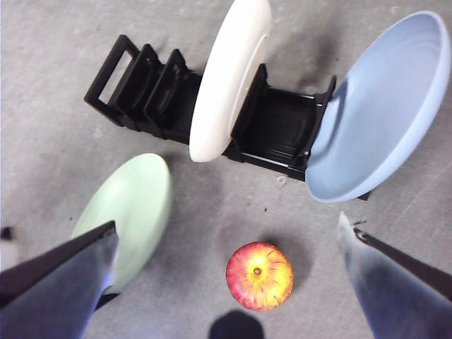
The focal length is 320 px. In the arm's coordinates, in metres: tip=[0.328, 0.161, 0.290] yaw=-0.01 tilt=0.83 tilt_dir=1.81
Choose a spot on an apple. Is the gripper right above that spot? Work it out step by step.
Apple: pixel (259, 277)
Where the gripper would land: (282, 279)
Error right in the picture ~ -0.024 m
Error up in the picture ~ 0.003 m
Picture right, in the arm's axes = (cos(yaw), sin(yaw)) = (cos(-0.01), sin(-0.01)) = (1.000, -0.010)
Picture up, in the arm's axes = (-sin(yaw), cos(yaw)) = (0.010, 1.000)
Move = error right * picture right + error up * picture up = -0.024 * (1.000, -0.010) + 0.003 * (0.010, 1.000) = (-0.024, 0.003) m
New position = tip + move = (0.328, 0.161) + (-0.024, 0.003) = (0.304, 0.164) m
Length of the move = sqrt((-0.024)**2 + 0.003**2) = 0.024 m
Lined up (within 0.02 m)? 0.024 >= 0.02, so no
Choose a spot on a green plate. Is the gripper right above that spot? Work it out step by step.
Green plate: pixel (134, 198)
Where the gripper would land: (282, 279)
Error right in the picture ~ -0.200 m
Error up in the picture ~ 0.111 m
Picture right, in the arm's axes = (cos(yaw), sin(yaw)) = (cos(-0.01), sin(-0.01)) = (1.000, -0.010)
Picture up, in the arm's axes = (-sin(yaw), cos(yaw)) = (0.010, 1.000)
Move = error right * picture right + error up * picture up = -0.200 * (1.000, -0.010) + 0.111 * (0.010, 1.000) = (-0.199, 0.113) m
New position = tip + move = (0.328, 0.161) + (-0.199, 0.113) = (0.129, 0.274) m
Length of the move = sqrt((-0.199)**2 + 0.113**2) = 0.229 m
Lined up (within 0.02 m)? 0.229 >= 0.02, so no
